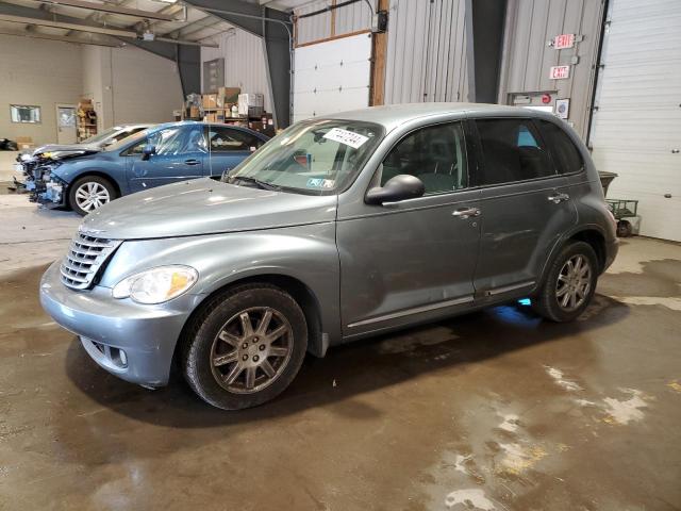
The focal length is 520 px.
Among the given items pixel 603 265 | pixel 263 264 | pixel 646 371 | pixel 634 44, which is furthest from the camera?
pixel 634 44

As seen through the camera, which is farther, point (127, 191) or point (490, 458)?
point (127, 191)

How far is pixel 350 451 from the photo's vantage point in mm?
2395

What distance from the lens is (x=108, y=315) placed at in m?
2.37

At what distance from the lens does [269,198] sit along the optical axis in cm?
281

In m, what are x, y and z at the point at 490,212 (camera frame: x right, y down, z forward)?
(0.94, -0.27, 3.29)

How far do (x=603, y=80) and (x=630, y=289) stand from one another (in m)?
4.37

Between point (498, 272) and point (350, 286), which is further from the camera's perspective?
point (498, 272)

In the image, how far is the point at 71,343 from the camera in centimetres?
348

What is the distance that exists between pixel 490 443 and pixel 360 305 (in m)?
0.95

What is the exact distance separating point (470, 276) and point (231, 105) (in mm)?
14753

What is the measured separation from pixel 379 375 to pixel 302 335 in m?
0.65

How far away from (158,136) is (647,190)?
7.43 meters

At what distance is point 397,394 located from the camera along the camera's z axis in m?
2.93

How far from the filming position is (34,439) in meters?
2.42

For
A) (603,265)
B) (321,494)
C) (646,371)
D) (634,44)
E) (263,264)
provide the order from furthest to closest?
(634,44) > (603,265) > (646,371) > (263,264) > (321,494)

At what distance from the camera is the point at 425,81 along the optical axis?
34.7ft

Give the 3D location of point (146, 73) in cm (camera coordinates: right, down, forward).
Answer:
(-791, -739, 2134)

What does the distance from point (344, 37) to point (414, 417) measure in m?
11.6

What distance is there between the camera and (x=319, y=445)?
244 centimetres

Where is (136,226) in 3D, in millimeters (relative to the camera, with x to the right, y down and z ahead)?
(-995, -143, 2559)

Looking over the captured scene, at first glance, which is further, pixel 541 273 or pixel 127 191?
pixel 127 191

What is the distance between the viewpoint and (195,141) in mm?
8070
